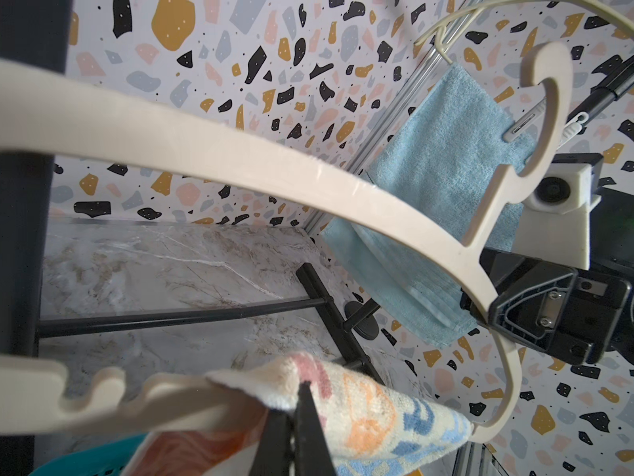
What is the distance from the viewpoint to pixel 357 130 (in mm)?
815

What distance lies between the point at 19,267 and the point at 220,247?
0.476 meters

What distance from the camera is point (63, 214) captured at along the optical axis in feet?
1.354

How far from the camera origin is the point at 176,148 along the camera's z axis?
65 mm

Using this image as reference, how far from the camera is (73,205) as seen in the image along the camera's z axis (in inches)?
16.48

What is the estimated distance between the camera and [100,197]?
1.449 feet

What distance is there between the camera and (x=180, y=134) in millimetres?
64

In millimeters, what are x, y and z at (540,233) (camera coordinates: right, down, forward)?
(186, -3, 247)

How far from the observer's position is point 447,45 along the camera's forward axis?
75.5 cm

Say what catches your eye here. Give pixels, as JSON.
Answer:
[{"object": "cream plastic hanger", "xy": [201, 152]}]

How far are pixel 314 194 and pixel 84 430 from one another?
9.5 cm

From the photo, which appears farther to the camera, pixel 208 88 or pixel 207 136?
pixel 208 88

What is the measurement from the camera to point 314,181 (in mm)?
92

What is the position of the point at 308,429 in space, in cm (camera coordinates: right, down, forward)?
(-0.3, 4.9, 7.1)

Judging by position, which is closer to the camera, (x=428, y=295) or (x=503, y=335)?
(x=503, y=335)

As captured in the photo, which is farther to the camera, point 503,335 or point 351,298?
point 351,298

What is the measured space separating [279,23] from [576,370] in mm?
924

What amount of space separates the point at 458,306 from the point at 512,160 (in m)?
0.209
